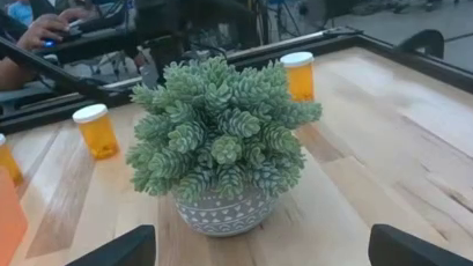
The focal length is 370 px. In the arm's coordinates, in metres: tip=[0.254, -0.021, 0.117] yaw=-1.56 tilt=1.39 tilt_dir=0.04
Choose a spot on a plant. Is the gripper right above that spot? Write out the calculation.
Plant: pixel (221, 138)
Where the gripper would land: below the image
Gap right in the image: about -0.022 m
Gap up in the image: about 0.155 m
Image right, in the arm's axes = (cos(yaw), sin(yaw)) = (cos(-1.56), sin(-1.56)) = (0.011, -1.000)
Image up, in the arm's axes = (-sin(yaw), cos(yaw)) = (1.000, 0.011)
Move = gap right * image right + gap up * image up = -0.022 * (0.011, -1.000) + 0.155 * (1.000, 0.011) = (0.155, 0.024) m
Target = tip + move = (0.254, -0.021) + (0.155, 0.024) = (0.409, 0.003) m
Distance to move = sqrt(0.155^2 + 0.024^2) = 0.157 m
Lined up (within 0.02 m)? 0.157 >= 0.02, so no
